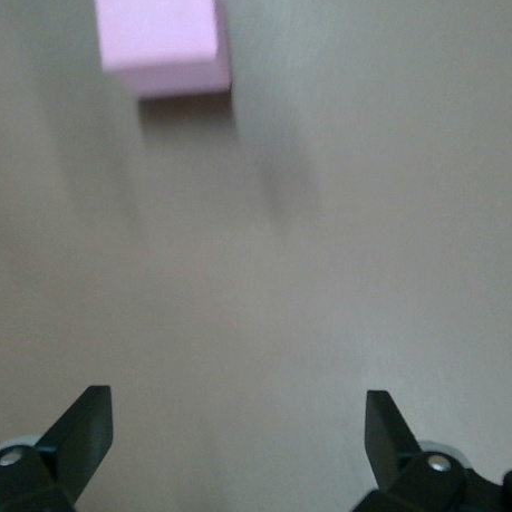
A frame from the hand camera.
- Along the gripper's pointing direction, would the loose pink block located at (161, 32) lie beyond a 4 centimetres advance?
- yes
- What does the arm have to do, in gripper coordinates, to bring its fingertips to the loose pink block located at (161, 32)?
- left: 0.046 metres; up: 0.170 metres; forward: 0.078 metres
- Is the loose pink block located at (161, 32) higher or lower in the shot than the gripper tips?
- higher
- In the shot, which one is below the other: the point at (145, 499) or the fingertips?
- the point at (145, 499)
